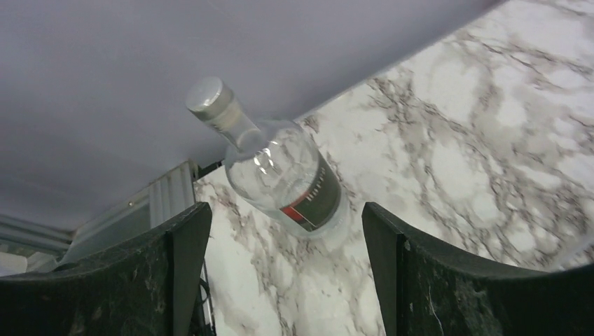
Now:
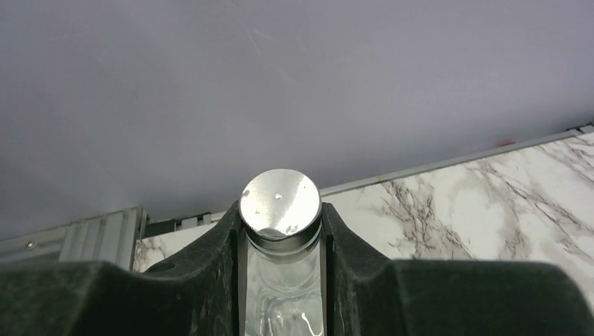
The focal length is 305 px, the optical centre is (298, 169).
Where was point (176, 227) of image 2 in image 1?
[218, 166]
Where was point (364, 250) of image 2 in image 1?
on the gripper
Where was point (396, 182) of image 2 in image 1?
[379, 78]
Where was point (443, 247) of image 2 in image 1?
[422, 119]
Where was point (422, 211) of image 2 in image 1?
[403, 95]
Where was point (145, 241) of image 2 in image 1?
[199, 181]
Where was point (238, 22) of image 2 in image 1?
out of view
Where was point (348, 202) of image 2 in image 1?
[340, 107]
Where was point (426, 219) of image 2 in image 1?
[407, 100]
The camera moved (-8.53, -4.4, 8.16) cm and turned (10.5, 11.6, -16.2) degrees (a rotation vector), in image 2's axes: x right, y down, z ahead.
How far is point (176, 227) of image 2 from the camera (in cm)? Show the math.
Same point in image 1: (218, 166)
Lens distortion: small
With the camera's turn undone = (218, 166) rotated by (-10.5, -11.6, 16.2) degrees = (143, 190)
Shift in y = 190 - 227 = -37 px
Pixels from centre = 190 - 169 = 21 px
Depth = (focal length * move down - pixels from centre * move ahead) / shift = (305 * (-4.4) - 21 * 8.16) / (-37) = (-1342 - 171.36) / (-37) = -1513.36 / (-37) = 40.9 cm
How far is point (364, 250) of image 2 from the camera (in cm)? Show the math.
Same point in image 1: it moves with the camera, so can't triangulate
Estimated depth: about 8.6 cm
